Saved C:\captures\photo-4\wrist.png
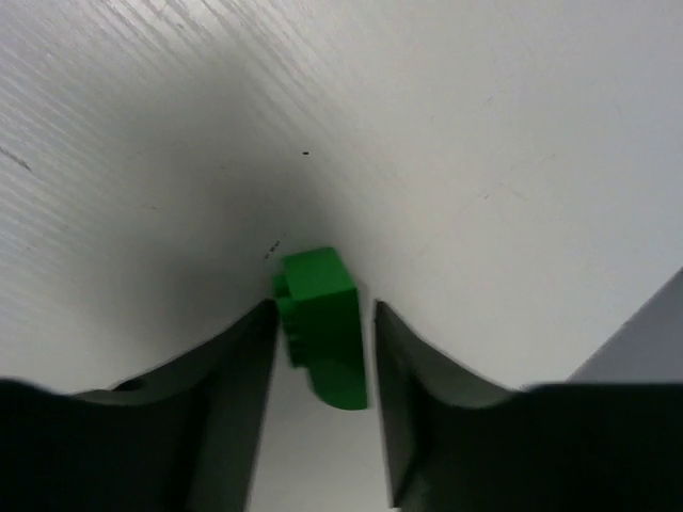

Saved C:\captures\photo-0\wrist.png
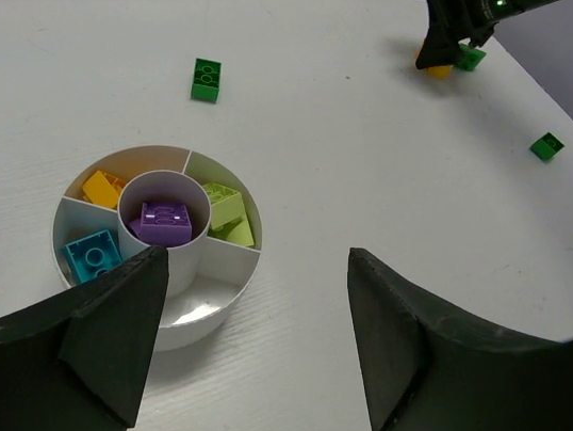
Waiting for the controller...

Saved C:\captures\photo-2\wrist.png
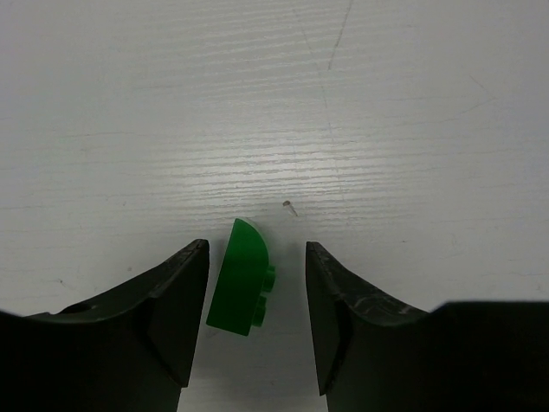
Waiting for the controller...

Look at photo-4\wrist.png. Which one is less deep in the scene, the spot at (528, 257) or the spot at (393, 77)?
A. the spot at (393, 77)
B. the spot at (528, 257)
A
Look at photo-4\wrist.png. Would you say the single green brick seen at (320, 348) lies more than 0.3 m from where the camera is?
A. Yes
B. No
B
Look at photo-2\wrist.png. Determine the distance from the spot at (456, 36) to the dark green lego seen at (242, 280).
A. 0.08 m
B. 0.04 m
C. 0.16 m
C
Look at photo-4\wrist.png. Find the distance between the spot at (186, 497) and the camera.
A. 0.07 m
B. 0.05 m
A
